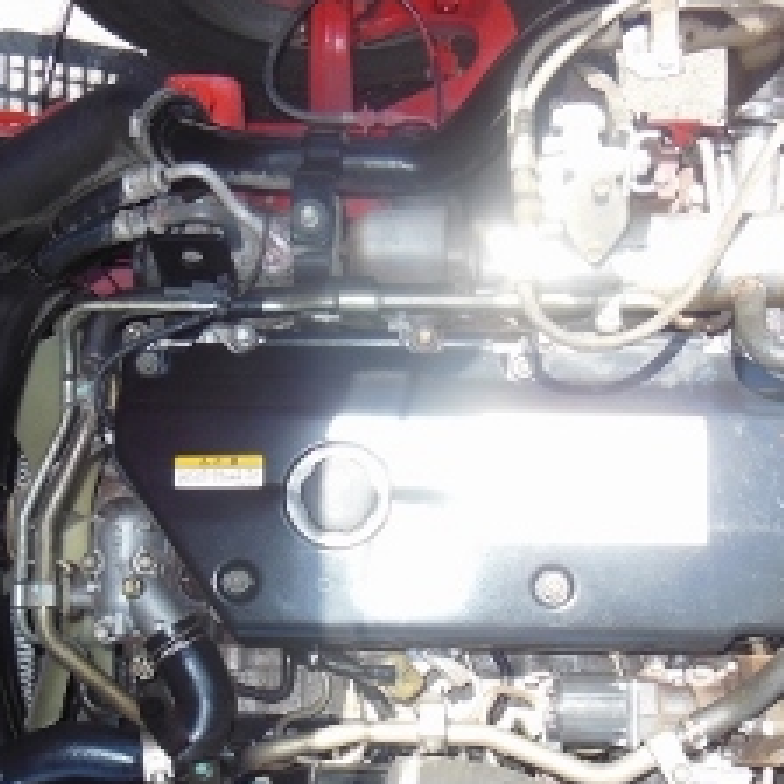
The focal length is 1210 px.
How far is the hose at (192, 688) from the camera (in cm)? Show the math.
Endpoints: (190, 615), (194, 761)
Physical size ≈ 13.3 cm
Size in the image = √((194 - 190)² + (761 - 615)²) = 146 px
Distance = focal length × physical size / size in the image = 1210 × 13.3 / 146 = 110.2 cm
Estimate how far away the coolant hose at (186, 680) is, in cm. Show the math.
Endpoints: (190, 615), (194, 761)
Physical size ≈ 13.2 cm
Size in the image = √((194 - 190)² + (761 - 615)²) = 146 px
Distance = focal length × physical size / size in the image = 1210 × 13.2 / 146 = 109.4 cm
